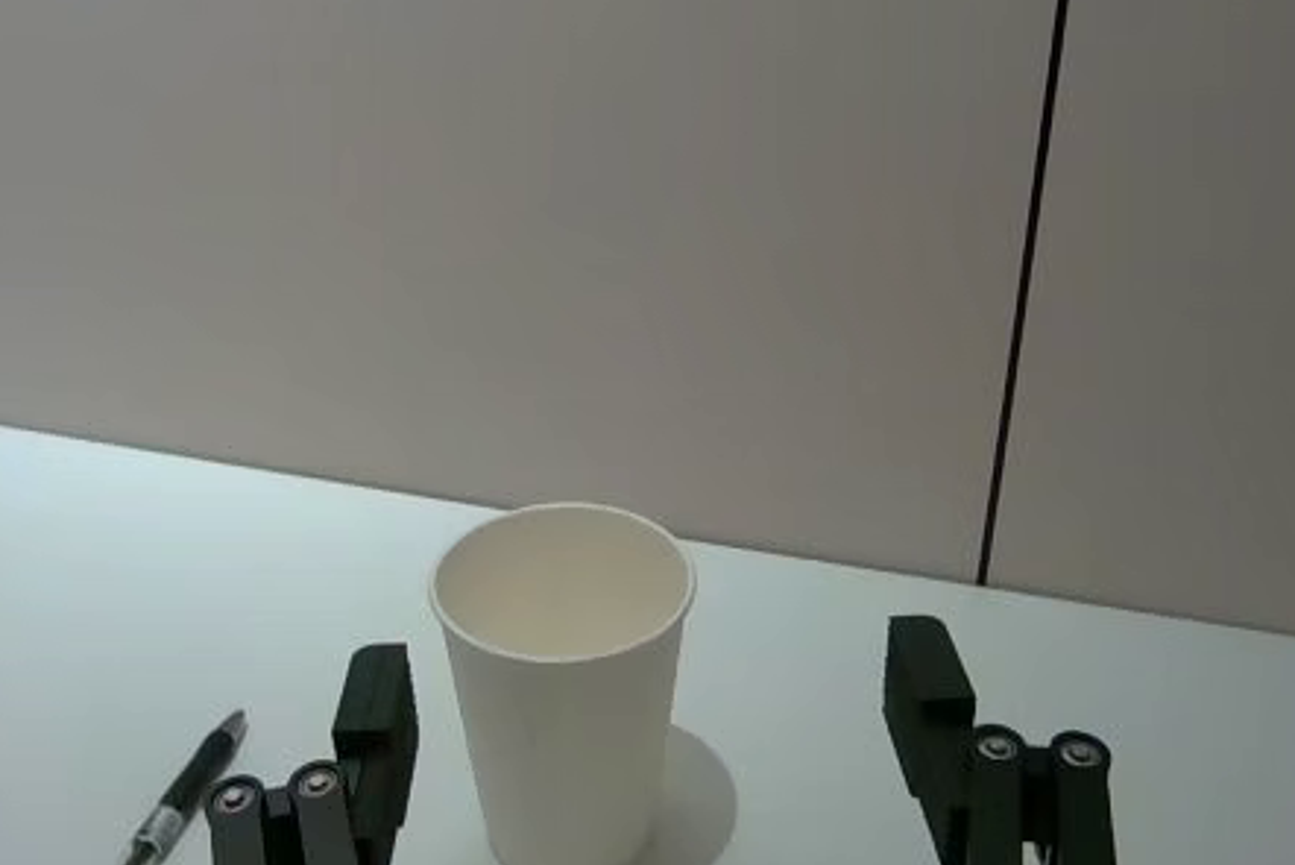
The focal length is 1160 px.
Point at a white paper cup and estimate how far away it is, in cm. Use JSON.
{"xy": [561, 602], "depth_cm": 43.8}
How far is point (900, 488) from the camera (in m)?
0.56
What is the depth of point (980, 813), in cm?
13.5
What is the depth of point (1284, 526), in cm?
50.8
